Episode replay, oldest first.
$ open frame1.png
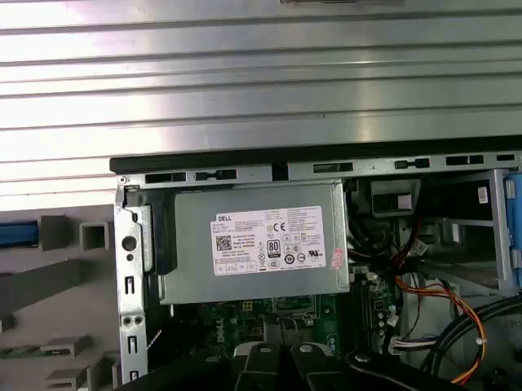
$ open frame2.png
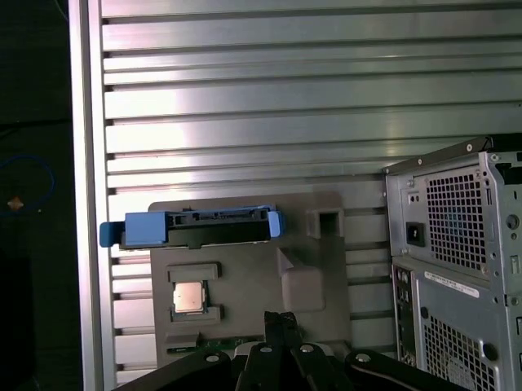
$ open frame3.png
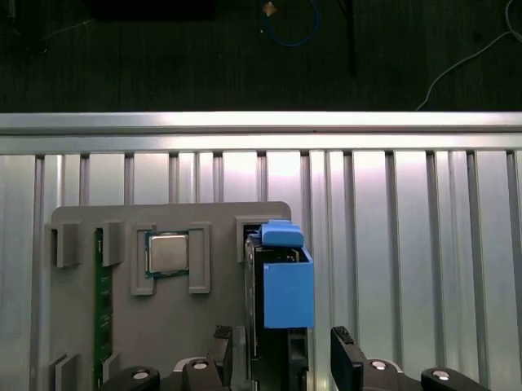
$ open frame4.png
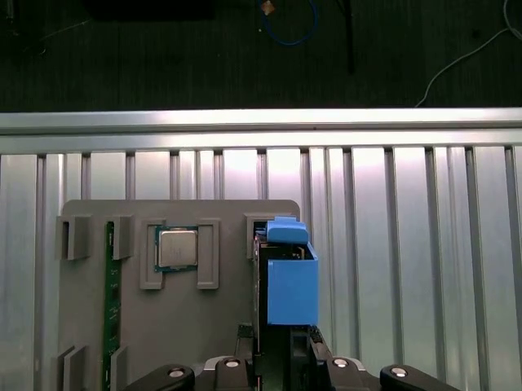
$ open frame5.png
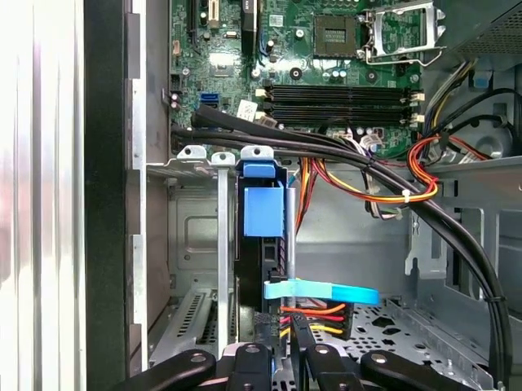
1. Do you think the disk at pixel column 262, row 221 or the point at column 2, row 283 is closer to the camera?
disk at pixel column 262, row 221
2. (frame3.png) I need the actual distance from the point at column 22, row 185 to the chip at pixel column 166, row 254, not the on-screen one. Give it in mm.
144
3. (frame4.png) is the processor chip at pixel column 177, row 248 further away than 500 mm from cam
no
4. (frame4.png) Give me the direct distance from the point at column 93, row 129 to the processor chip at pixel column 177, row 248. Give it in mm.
134
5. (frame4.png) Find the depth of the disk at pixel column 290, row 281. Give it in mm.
126
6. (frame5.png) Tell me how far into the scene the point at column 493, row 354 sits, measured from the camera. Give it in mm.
199
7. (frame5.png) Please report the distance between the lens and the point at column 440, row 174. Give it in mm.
286
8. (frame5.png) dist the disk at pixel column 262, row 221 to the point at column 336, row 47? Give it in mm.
223
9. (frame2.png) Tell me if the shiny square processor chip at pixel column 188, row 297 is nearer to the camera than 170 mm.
no
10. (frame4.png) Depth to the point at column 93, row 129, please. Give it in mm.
288
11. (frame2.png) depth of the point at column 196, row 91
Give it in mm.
370
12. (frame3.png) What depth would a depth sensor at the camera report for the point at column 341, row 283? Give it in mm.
289
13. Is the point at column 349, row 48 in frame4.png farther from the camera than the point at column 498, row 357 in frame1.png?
yes
